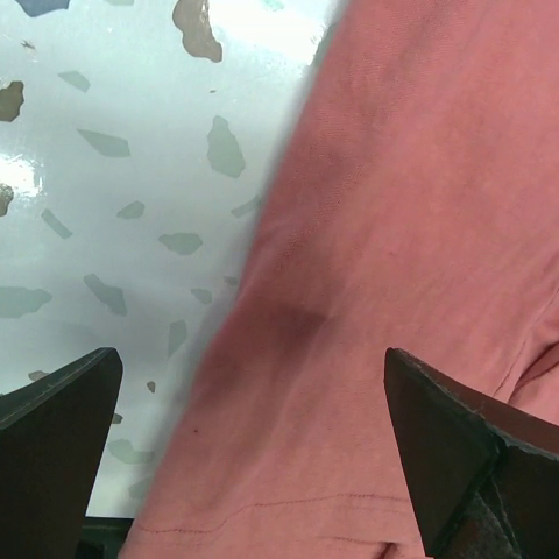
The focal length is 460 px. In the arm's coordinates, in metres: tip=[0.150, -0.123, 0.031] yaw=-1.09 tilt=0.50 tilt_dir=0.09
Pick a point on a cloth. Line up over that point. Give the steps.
Cloth: at (450, 220)
Where the gripper would land: (239, 325)
Gap right in the picture ≈ 0.081 m
Gap up in the picture ≈ 0.037 m
Picture right, in the arm's axes = (cos(yaw), sin(yaw)) = (cos(-1.09), sin(-1.09)) = (0.462, -0.887)
Picture up, in the arm's axes = (-sin(yaw), cos(yaw)) = (0.887, 0.462)
Move = gap right × picture right + gap up × picture up = 0.081 × (0.462, -0.887) + 0.037 × (0.887, 0.462) = (0.070, -0.055) m
Target = tip + move = (0.150, -0.123) + (0.070, -0.055) = (0.220, -0.178) m
Distance to move = √(0.070² + (-0.055)²) = 0.089 m
Lined up already (within 0.02 m)? 0.089 ≥ 0.02, so no
